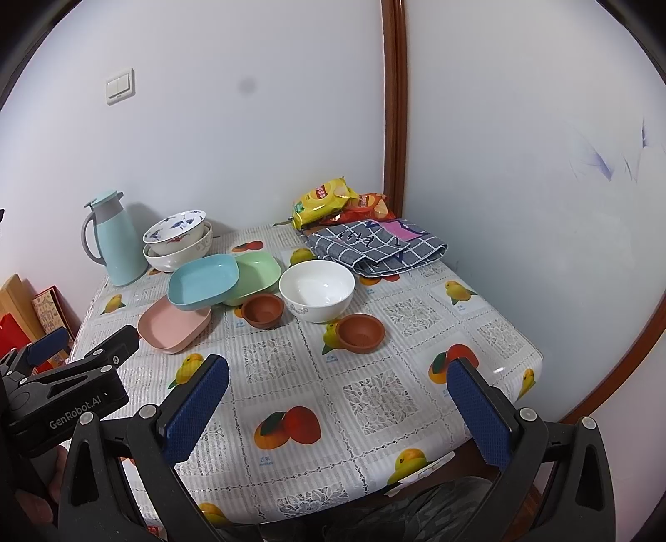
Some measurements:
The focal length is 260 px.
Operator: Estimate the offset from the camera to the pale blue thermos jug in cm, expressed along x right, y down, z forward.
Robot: (-54.7, -8.4, 47.2)
